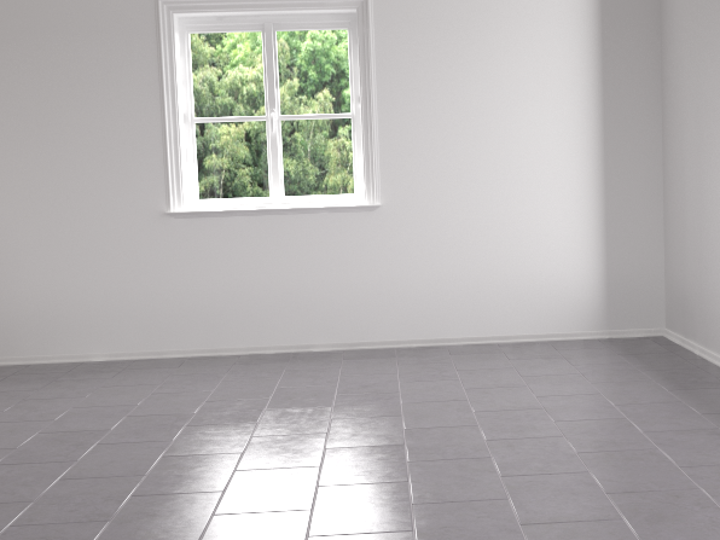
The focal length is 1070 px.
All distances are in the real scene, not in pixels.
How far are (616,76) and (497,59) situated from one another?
0.72 metres

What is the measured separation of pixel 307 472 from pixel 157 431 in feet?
3.29

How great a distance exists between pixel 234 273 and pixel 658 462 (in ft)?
11.0

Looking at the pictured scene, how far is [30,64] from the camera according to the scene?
6320mm

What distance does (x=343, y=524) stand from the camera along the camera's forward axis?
3142 mm

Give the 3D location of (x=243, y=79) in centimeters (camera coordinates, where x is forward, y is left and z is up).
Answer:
(651, 69, 114)

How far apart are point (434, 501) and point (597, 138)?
140 inches

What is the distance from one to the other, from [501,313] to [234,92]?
6.82 feet

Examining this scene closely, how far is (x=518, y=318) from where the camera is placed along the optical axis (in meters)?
6.39

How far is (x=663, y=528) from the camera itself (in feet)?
9.63

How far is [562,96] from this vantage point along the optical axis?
6.28 m

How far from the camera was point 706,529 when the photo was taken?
2.90 metres

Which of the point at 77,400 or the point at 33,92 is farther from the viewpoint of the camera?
the point at 33,92

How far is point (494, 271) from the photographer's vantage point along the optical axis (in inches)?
251

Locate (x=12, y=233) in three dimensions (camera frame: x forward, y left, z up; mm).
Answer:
(6403, 2000, 209)

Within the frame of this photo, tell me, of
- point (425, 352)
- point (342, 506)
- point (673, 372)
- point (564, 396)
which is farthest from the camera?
point (425, 352)

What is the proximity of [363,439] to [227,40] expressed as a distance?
319 centimetres

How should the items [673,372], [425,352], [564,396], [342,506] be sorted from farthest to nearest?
[425,352] > [673,372] > [564,396] > [342,506]

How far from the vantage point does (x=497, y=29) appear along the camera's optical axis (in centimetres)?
625

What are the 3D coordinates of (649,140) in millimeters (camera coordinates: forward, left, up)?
(6291, -1729, 774)

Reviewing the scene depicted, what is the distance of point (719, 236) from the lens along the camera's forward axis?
5273 millimetres

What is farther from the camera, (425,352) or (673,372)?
(425,352)

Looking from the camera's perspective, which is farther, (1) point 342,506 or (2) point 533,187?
(2) point 533,187
